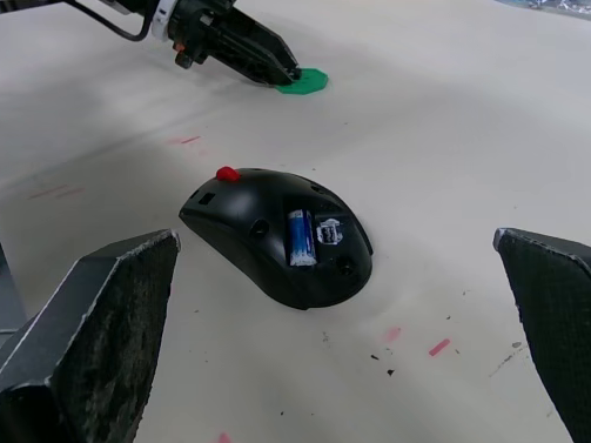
Of the spot at (132, 418) and the spot at (182, 120), the one nearer the lens is the spot at (132, 418).
Of the blue-and-white battery at (299, 236) and the spot at (375, 441), the one nearer the lens is the spot at (375, 441).
Of the spot at (371, 334) and the spot at (68, 240), the one nearer the lens is the spot at (371, 334).
Of the spot at (428, 425) and the spot at (412, 150), the one nearer the lens is the spot at (428, 425).
Measured point to point, the spot at (371, 334) and the blue-and-white battery at (299, 236) are 54 millimeters apart.
